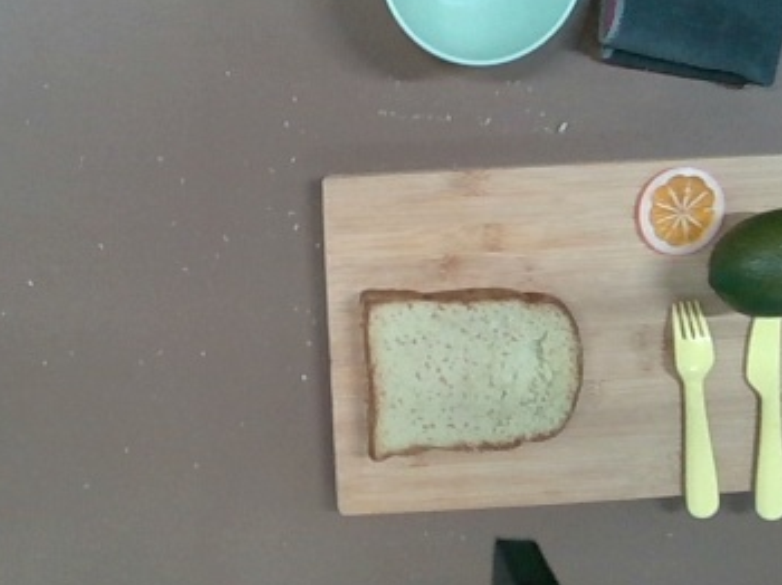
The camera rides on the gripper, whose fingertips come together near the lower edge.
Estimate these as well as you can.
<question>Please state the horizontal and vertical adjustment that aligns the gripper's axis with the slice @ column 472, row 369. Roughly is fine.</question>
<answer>right: 125 millimeters / down: 68 millimeters</answer>
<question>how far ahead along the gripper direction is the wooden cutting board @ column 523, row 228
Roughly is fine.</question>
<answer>about 405 millimeters</answer>
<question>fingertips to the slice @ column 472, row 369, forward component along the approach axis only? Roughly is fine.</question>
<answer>about 394 millimeters</answer>
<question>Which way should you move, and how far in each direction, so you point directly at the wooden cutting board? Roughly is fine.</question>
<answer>right: 159 millimeters / up: 23 millimeters</answer>
